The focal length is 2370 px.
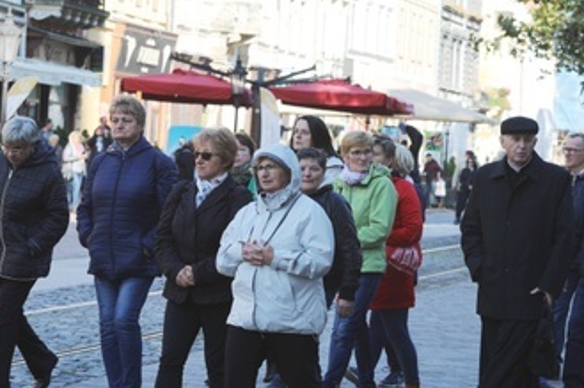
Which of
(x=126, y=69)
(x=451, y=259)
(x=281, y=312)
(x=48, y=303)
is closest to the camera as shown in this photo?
(x=281, y=312)

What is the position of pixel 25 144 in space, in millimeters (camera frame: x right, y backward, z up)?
(-1575, -14055, 294)

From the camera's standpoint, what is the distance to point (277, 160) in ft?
36.1

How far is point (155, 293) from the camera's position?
26.0 m

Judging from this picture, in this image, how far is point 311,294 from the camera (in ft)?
36.4

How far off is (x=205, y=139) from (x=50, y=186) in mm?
2275

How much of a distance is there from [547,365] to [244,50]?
2375 inches

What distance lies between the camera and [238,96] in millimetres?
38079

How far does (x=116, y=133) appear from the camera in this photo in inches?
531

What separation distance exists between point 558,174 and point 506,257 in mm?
561

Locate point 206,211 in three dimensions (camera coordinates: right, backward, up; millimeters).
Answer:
(-430, -11982, -89)

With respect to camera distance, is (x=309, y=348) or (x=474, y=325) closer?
(x=309, y=348)

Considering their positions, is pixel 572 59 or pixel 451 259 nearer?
pixel 572 59

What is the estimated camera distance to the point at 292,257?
1091 cm

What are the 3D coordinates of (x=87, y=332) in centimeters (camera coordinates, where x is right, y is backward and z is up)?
(-166, -1936, -113)

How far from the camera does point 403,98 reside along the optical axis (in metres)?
53.7

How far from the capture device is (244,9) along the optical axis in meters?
71.3

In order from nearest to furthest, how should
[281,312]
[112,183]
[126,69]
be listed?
[281,312], [112,183], [126,69]

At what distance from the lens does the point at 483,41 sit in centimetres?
5203

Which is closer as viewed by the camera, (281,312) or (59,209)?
(281,312)

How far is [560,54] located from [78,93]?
101 feet

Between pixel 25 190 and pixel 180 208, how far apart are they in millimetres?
2253

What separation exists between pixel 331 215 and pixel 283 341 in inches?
62.2
